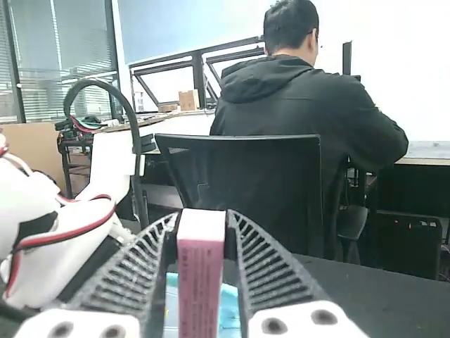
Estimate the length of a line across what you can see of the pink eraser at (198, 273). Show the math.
True size ~ 1.7 cm
Edges: (179, 273), (222, 274)
Size in pixels = sqrt((222 - 179)**2 + (274 - 273)**2) = 43 px
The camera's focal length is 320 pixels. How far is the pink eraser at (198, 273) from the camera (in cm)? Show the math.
Depth = focal length * true size / size in pixels = 320 * 1.7 / 43 = 12.7 cm
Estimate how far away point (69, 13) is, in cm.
334.5
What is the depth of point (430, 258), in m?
1.482
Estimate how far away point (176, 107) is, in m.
2.765
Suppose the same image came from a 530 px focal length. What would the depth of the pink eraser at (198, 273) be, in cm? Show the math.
Depth = focal length * true size / size in pixels = 530 * 1.7 / 43 = 21.0 cm
